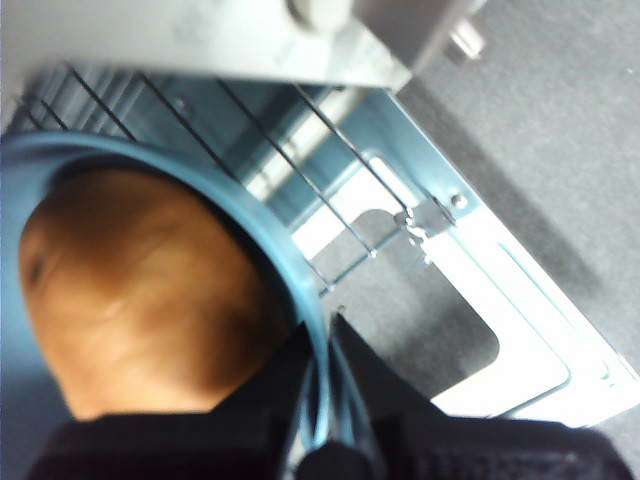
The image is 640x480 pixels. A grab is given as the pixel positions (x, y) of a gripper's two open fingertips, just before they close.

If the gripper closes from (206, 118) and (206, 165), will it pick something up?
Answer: No

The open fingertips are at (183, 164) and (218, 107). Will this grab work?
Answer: Yes

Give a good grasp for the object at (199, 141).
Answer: [[178, 146], [206, 108]]

